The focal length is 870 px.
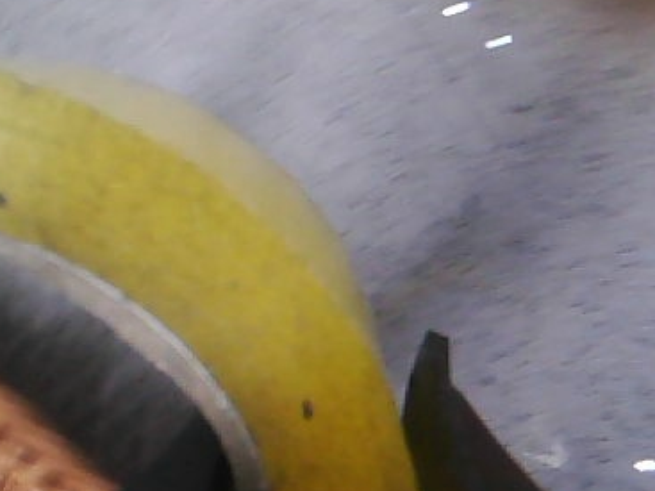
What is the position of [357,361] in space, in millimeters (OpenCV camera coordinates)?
(3, 12, 93)

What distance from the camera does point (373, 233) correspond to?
0.28 m

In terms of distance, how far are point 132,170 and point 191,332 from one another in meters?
0.02

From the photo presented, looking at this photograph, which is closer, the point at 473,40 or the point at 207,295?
the point at 207,295

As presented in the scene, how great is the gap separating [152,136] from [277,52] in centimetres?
22.2

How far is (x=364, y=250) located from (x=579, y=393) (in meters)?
0.08

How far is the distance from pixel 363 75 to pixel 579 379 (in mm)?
119

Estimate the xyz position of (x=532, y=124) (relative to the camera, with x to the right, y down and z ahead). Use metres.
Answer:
(0.063, -0.037, 0.269)

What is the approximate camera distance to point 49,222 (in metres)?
0.09

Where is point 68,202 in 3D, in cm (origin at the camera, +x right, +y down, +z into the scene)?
(-2.5, -0.4, 8.7)

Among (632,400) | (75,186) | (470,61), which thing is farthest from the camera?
(470,61)

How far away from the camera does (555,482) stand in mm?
255

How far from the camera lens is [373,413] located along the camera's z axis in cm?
9.4

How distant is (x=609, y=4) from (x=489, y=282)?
9.2cm

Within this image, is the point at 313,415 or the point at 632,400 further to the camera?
the point at 632,400

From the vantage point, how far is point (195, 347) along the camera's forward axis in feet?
0.30

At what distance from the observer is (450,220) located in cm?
27.4

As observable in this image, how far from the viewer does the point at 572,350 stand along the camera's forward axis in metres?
0.26

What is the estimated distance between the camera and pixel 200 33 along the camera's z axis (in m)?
0.31

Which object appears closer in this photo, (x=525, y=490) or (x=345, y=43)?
(x=525, y=490)

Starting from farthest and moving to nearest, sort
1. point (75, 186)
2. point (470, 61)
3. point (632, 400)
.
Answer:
point (470, 61)
point (632, 400)
point (75, 186)

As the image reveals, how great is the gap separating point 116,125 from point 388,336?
0.20 meters

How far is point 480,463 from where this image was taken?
94mm
